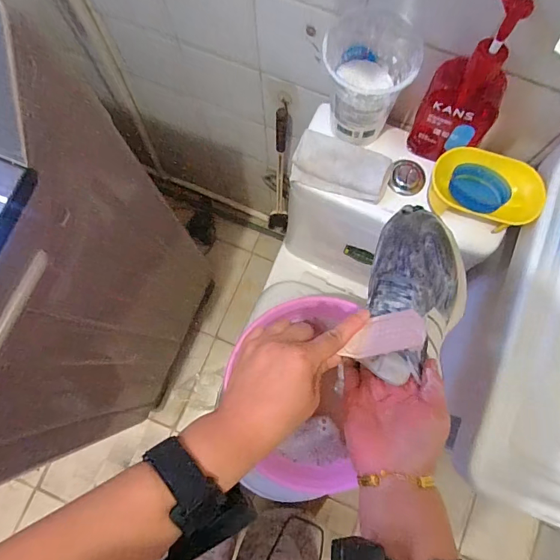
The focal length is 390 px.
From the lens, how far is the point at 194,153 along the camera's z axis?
1.21m

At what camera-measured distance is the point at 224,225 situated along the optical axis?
1388mm

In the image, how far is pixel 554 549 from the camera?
1019 millimetres

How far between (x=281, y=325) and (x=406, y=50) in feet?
1.29

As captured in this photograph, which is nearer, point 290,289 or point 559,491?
point 559,491

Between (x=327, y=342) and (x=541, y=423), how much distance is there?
14.53 inches

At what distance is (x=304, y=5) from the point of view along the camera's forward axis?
535 millimetres

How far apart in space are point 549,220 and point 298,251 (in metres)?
0.52

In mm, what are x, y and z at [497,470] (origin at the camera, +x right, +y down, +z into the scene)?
(261, 228, 463)

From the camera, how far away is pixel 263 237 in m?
1.39

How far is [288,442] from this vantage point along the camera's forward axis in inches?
28.48

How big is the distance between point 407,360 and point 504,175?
34.6cm

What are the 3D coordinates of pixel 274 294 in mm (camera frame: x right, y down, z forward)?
(-12, 32, 870)

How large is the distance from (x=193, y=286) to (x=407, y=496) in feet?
2.96

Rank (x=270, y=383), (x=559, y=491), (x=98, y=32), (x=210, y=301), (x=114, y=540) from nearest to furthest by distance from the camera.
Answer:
(x=114, y=540) → (x=270, y=383) → (x=559, y=491) → (x=98, y=32) → (x=210, y=301)

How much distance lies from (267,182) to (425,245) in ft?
2.43

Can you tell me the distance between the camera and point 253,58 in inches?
26.16

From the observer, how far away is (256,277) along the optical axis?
4.384 ft

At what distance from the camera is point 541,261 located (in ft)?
1.71

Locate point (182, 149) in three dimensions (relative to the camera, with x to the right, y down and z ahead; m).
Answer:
(-0.296, -0.395, 1.211)

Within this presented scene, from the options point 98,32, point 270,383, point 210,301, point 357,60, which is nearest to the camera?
point 270,383

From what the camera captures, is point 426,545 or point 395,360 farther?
point 395,360
